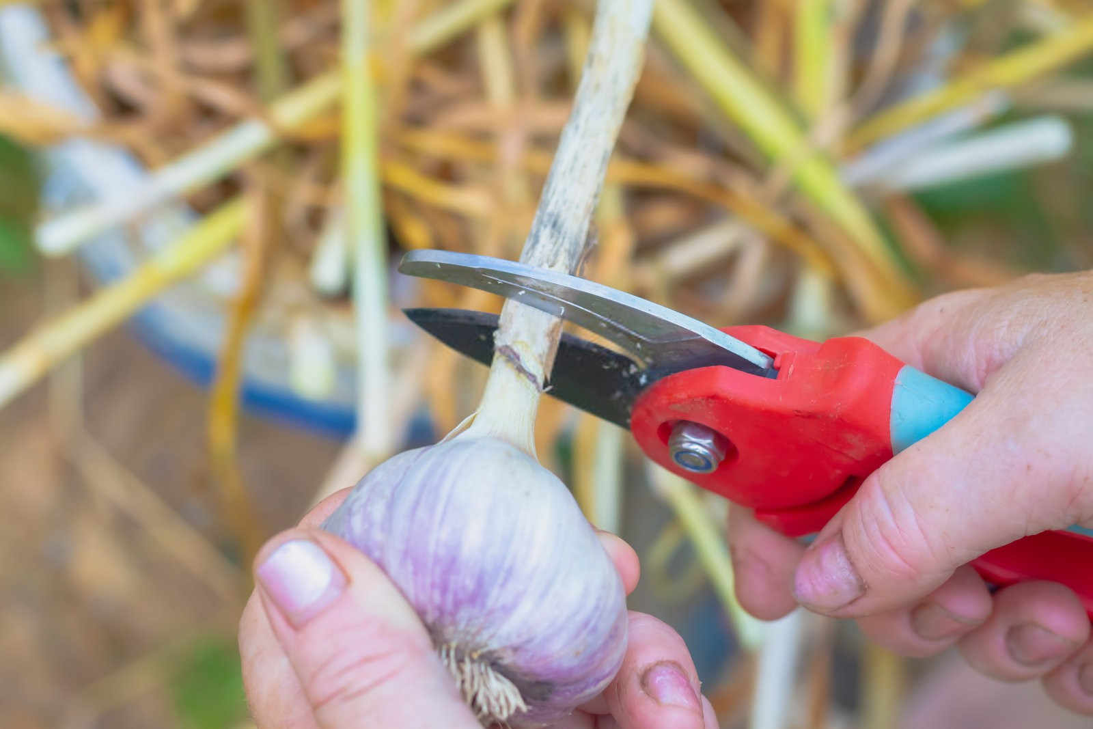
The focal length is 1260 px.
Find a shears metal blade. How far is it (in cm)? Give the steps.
Position in the image: (593, 313)
Edges: (399, 270), (773, 375)
Size in pixels = √((773 − 399)² + (375 − 270)²) = 388 px
Real size ≈ 6.1 cm
Distance = focal length × real size / size in pixels = 1260 × 6.1 / 388 = 19.8 cm
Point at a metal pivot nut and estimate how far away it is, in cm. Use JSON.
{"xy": [697, 447], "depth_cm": 20.0}
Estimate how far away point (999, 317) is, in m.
0.203
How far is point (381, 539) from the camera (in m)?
0.173
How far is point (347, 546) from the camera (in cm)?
17.2
